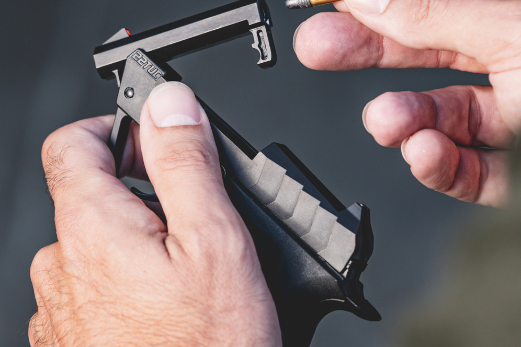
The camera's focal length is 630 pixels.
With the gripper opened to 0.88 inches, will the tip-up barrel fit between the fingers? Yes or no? Yes.
